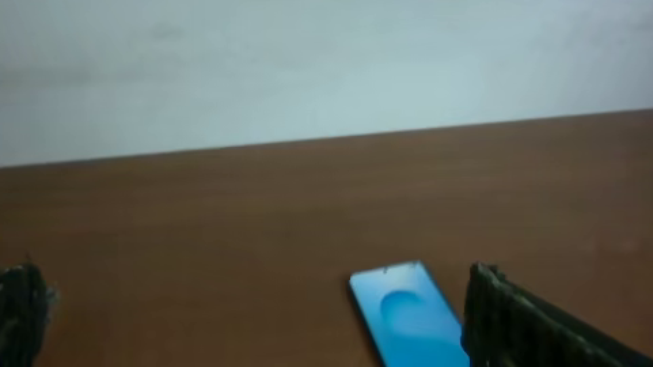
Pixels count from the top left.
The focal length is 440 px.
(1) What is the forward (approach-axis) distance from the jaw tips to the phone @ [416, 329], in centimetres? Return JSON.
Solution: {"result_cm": 18.4}
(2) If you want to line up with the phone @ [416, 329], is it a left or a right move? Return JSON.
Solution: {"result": "right"}
